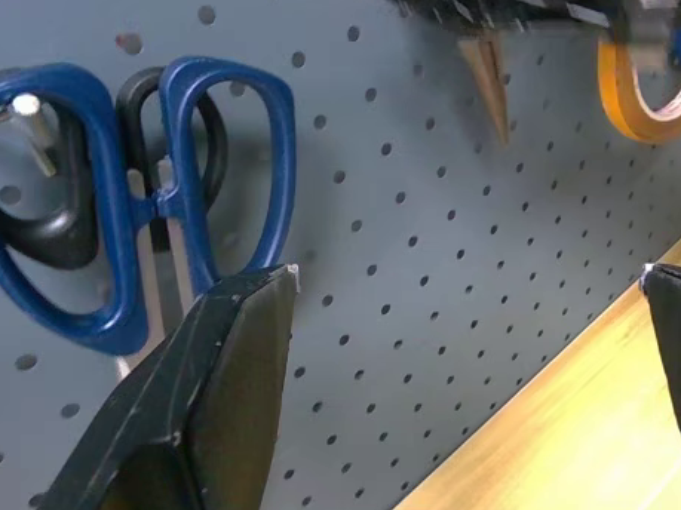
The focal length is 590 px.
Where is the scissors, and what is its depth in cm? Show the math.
Pixel: (119, 328)
Endpoints: (119, 95), (133, 354)
Size in pixels = √((133 - 119)² + (354 - 95)²) = 259 px
Real size ≈ 7.2 cm
Depth = focal length · real size / size in pixels = 590 · 7.2 / 259 = 16.4 cm
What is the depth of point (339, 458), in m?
0.288
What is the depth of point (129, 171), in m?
0.150
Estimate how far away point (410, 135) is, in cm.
24.4
